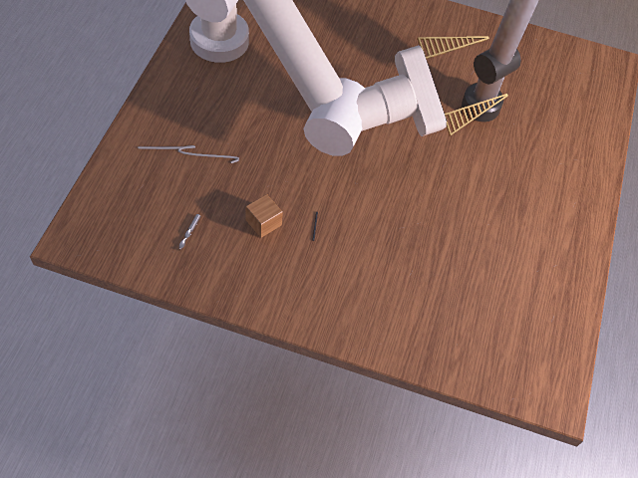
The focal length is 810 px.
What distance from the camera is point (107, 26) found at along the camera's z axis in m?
2.556

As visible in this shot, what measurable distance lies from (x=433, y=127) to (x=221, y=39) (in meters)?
0.451

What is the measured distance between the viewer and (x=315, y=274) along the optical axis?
128.0 cm

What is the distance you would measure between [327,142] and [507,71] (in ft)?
1.154

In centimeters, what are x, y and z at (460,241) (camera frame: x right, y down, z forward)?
(23.3, 0.4, 133.3)

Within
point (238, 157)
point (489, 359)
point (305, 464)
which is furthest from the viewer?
point (305, 464)

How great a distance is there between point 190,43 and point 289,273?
1.682 feet

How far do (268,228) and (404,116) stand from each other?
28.1cm

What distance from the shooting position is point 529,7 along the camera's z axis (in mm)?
1248

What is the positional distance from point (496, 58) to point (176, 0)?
1569 millimetres

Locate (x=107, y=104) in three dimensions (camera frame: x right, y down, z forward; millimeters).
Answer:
(-626, -399, 2392)

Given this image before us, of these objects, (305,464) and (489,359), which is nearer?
(489,359)

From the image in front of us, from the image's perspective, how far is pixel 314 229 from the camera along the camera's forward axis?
4.330 ft

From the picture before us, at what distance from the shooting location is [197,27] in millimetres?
1493

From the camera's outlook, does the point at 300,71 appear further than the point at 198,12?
No

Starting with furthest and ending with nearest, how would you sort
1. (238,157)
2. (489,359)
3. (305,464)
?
1. (305,464)
2. (238,157)
3. (489,359)

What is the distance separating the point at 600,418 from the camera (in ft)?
6.538

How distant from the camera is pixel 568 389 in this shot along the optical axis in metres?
1.209

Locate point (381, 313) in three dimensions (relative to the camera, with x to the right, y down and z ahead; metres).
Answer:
(0.097, 0.115, 1.253)

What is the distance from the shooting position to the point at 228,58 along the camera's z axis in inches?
58.65

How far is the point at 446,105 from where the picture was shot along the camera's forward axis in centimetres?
148.7

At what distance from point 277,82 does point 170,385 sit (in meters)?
0.845
